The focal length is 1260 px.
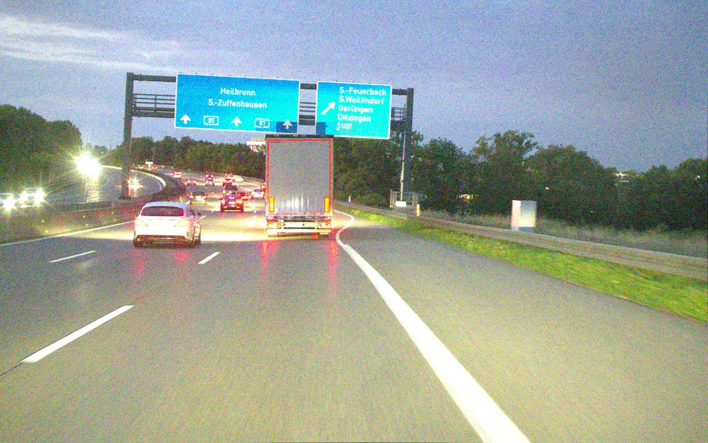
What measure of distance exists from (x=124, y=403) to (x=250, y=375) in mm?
1761

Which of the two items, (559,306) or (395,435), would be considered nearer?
(395,435)

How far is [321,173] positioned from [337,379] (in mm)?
35351

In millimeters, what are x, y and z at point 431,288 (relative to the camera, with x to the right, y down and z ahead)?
(1390, 1233, 22052)

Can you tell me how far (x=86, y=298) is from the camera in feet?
62.9

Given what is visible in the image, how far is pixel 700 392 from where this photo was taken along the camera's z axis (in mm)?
10232

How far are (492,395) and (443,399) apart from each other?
0.53 m

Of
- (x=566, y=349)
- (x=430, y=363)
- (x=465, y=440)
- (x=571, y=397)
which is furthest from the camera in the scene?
(x=566, y=349)

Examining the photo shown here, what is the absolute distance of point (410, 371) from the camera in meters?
11.5

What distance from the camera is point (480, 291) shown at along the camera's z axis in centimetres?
2135

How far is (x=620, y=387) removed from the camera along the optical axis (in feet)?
34.3

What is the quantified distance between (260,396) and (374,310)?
25.6 feet

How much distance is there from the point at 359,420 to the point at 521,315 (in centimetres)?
836

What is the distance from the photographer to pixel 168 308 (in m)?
18.0

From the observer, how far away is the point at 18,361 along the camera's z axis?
11.9 metres

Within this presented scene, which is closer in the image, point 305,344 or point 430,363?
point 430,363

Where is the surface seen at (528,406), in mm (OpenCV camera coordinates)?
(1325, 1411, 9478)

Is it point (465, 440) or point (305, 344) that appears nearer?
point (465, 440)

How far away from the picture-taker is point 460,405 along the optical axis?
954 cm

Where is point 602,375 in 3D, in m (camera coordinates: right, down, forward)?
(2.23, 1.40, 11.25)

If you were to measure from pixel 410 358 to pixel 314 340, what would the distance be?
1930mm

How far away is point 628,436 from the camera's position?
27.4 feet

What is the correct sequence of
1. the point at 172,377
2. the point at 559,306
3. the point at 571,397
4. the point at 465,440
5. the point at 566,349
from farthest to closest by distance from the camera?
the point at 559,306, the point at 566,349, the point at 172,377, the point at 571,397, the point at 465,440
